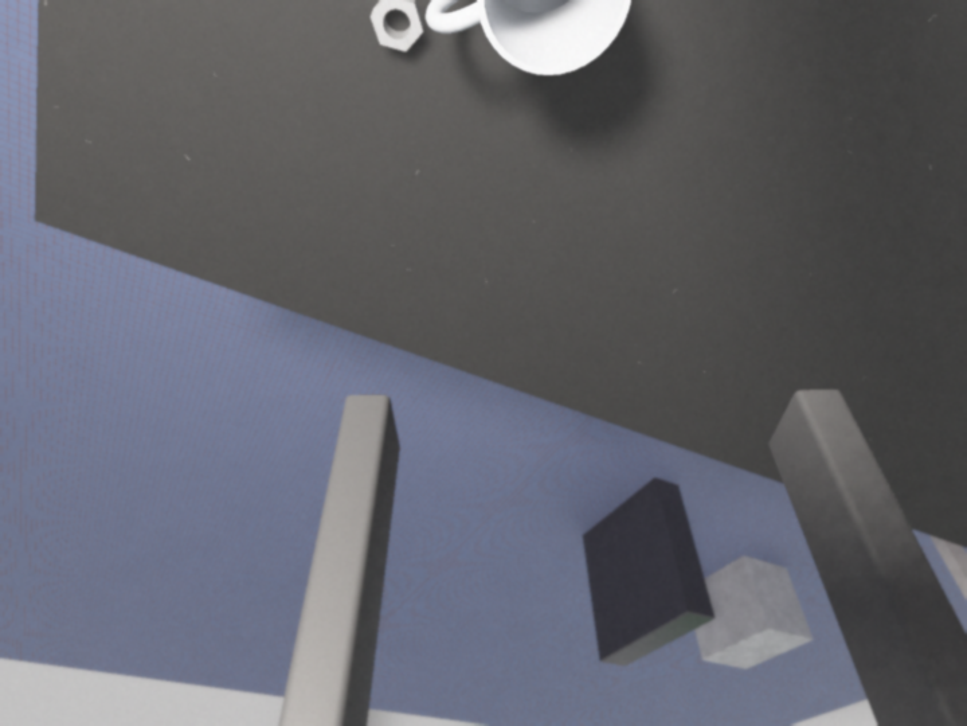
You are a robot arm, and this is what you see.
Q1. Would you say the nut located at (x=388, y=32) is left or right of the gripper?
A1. left

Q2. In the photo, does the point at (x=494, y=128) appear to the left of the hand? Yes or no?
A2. yes

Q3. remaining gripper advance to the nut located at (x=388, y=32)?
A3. 393 mm

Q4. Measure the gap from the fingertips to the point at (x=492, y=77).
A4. 414 mm

